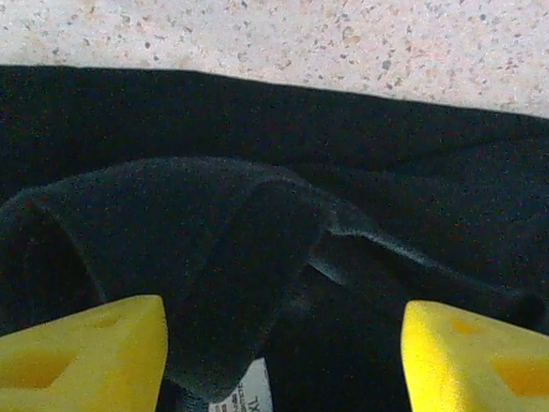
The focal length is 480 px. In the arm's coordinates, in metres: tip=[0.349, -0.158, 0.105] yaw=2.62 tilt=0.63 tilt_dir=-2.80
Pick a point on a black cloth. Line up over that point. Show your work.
Black cloth: at (286, 215)
Going straight down, the gripper lands at: (241, 290)
Gap right in the image ≈ 0.015 m
Gap up in the image ≈ 0.017 m
Image right, in the arm's axes = (cos(yaw), sin(yaw)) = (cos(2.62), sin(2.62)) = (-0.867, 0.498)
Image up, in the arm's axes = (-sin(yaw), cos(yaw)) = (-0.498, -0.867)
Move = gap right * image right + gap up * image up = 0.015 * (-0.867, 0.498) + 0.017 * (-0.498, -0.867) = (-0.021, -0.007) m
Goal = tip + move = (0.349, -0.158) + (-0.021, -0.007) = (0.328, -0.165) m
Length of the move = sqrt((-0.021)^2 + (-0.007)^2) = 0.022 m
Lined up to begin with (within 0.02 m)? 0.022 >= 0.02, so no
